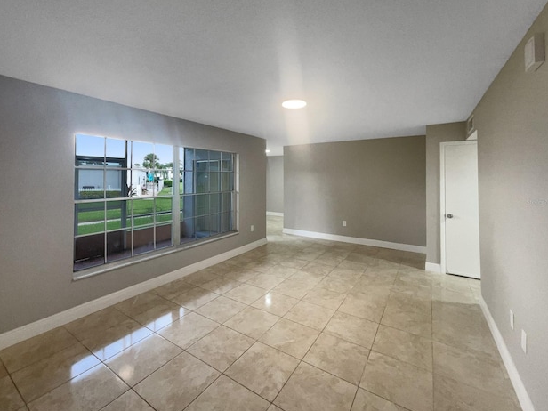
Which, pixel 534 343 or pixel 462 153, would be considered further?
pixel 462 153

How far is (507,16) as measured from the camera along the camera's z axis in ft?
4.45

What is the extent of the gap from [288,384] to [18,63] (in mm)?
3169

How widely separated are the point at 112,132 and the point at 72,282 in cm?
168

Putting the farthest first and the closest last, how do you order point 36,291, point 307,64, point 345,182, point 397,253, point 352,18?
point 345,182
point 397,253
point 36,291
point 307,64
point 352,18

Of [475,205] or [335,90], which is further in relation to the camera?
[475,205]

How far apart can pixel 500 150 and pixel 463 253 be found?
2.24 m

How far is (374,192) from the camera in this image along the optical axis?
212 inches

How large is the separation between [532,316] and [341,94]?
2.34 meters

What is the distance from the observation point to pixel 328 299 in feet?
9.79

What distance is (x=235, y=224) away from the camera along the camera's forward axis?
484cm

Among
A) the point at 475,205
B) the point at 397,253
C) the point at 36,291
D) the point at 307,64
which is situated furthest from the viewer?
the point at 397,253

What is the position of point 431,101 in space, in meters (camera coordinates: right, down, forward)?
(1.84, -1.22, 2.78)

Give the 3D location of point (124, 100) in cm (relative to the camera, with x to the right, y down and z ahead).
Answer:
(-170, -120, 272)

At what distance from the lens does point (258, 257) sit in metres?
4.62

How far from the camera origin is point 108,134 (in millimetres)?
2758

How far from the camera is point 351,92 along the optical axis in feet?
8.21

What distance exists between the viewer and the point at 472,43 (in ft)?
5.31

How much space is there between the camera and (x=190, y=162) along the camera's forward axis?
4.07 meters

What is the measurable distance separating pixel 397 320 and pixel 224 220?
332 cm

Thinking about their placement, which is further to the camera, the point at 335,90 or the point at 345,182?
the point at 345,182

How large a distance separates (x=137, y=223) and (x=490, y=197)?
4.24 m

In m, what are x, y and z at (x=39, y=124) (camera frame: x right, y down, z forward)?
(-2.21, -0.77, 2.25)
